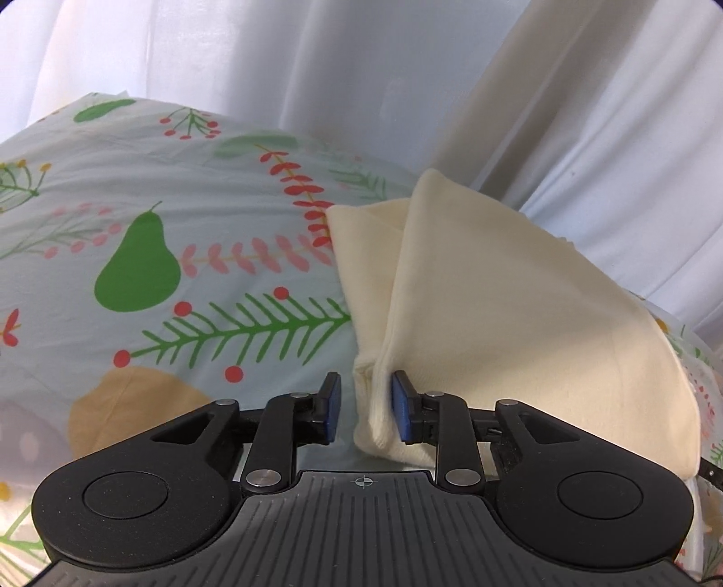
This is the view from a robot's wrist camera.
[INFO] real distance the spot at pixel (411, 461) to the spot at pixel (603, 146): 41.3 centimetres
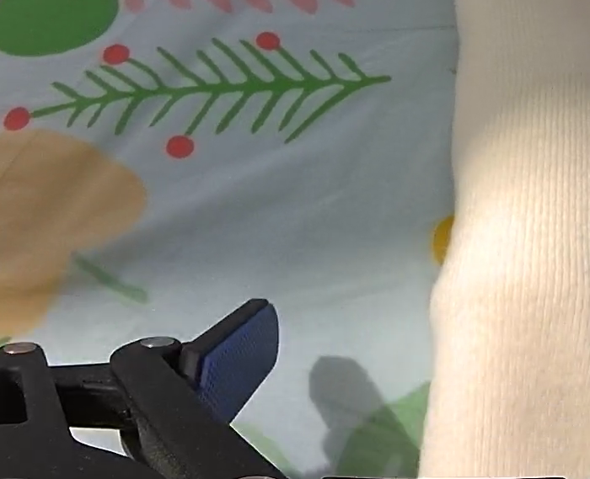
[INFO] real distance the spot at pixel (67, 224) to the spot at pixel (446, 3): 19.3 centimetres
